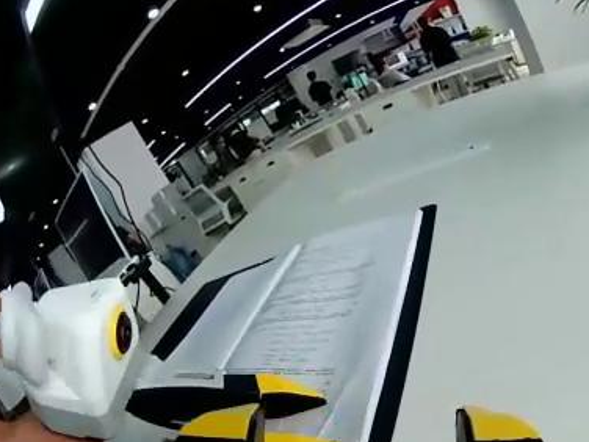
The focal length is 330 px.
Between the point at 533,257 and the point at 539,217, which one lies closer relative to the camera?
the point at 533,257

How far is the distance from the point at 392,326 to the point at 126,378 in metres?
0.187

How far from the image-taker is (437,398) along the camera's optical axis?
158 mm

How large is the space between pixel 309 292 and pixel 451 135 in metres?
0.461

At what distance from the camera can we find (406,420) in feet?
0.517

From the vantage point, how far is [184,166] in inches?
213.50

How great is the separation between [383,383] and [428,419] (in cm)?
4.4

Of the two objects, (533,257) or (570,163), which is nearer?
(533,257)

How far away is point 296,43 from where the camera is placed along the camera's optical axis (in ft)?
18.059

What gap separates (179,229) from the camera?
389.5 centimetres

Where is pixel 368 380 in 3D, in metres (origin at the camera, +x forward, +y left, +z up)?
(0.195, -0.047, -0.104)

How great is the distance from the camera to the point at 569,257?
17.8 centimetres

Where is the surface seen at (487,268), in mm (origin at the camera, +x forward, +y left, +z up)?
(227, -152, -35)

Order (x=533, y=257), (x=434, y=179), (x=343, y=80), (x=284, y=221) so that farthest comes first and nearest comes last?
(x=343, y=80) → (x=284, y=221) → (x=434, y=179) → (x=533, y=257)

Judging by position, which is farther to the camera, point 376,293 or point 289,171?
point 289,171

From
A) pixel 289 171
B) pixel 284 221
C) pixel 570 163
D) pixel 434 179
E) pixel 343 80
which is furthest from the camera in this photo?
pixel 343 80

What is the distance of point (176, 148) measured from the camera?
5.551 meters

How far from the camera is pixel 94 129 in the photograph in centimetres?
410.1

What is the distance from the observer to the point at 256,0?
12.201 feet

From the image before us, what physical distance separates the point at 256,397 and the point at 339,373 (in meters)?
0.065

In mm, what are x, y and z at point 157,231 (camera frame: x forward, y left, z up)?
(4182, 1846, -84)

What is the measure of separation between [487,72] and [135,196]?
4804 millimetres

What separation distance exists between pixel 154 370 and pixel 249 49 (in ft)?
18.915
